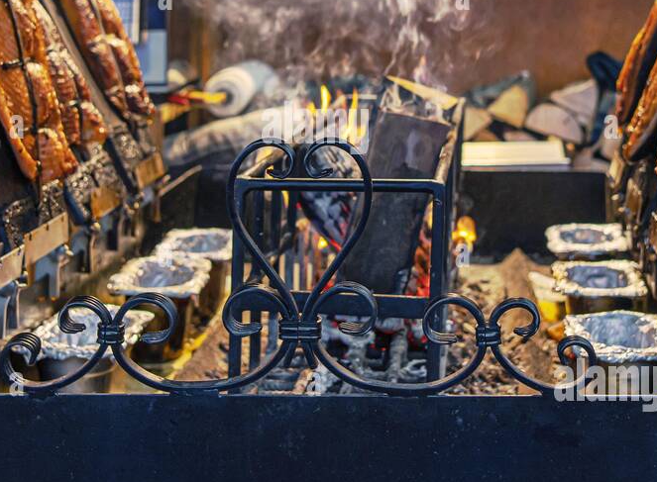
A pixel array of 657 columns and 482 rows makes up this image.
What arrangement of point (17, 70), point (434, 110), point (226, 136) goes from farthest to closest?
point (226, 136) → point (434, 110) → point (17, 70)

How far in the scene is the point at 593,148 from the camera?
457 centimetres

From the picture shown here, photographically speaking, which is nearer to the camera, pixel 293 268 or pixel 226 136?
pixel 293 268

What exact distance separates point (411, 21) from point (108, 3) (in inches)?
89.1

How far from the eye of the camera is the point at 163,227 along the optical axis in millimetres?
3160

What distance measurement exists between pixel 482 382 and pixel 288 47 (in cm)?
291

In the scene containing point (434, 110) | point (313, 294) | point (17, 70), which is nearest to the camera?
point (313, 294)

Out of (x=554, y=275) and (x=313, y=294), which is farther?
(x=554, y=275)

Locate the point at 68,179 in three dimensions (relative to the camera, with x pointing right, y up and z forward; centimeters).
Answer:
(-53, 13, 251)

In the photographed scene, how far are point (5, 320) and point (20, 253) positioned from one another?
12cm

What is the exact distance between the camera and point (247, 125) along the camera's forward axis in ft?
14.3

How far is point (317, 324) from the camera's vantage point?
1815 mm

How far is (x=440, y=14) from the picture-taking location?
493 centimetres

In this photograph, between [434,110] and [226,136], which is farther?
[226,136]

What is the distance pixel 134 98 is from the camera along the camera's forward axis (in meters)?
2.95

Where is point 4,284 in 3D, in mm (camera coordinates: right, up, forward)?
(-553, -74, 2103)

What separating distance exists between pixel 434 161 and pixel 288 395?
847 millimetres

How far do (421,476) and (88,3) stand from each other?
1.42 m

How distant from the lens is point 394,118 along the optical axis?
2655 millimetres

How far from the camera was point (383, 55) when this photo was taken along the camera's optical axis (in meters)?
5.01

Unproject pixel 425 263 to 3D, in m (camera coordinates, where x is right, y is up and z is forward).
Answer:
(0.22, -0.05, 2.84)

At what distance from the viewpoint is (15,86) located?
87.2 inches

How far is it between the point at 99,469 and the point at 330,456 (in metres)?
0.34
